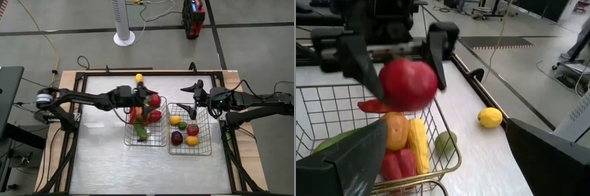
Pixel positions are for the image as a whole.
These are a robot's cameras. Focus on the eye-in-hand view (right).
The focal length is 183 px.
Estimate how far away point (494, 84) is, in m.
2.335
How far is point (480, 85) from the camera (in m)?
0.621
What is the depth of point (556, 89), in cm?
242.4
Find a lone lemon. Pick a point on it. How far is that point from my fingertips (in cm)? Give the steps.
Where the fingertips would meet: at (447, 127), depth ≈ 10.9 cm
Lone lemon: at (490, 117), depth ≈ 46.8 cm
Ahead = object depth - fingertip depth = 46.8 - 10.9 = 35.9 cm
Right of the fingertips ≈ 14.3 cm
Down from the fingertips ≈ 3.5 cm
Total distance = √(ahead² + right² + down²) = √(35.9² + 14.3² + 3.5²) = 38.8 cm
